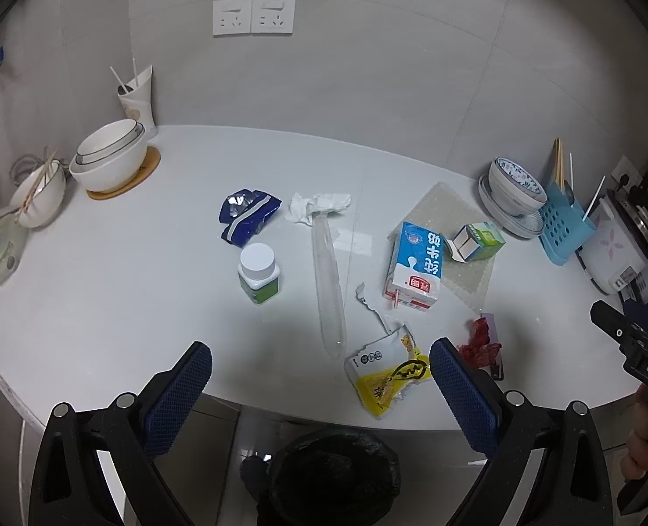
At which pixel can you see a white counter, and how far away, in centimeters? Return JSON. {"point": [103, 268], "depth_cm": 30.8}
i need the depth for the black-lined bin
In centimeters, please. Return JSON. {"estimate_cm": 59.5}
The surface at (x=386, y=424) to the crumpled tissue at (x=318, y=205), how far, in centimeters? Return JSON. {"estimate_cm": 30.3}
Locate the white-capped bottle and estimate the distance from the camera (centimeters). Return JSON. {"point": [259, 273], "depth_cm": 27.1}
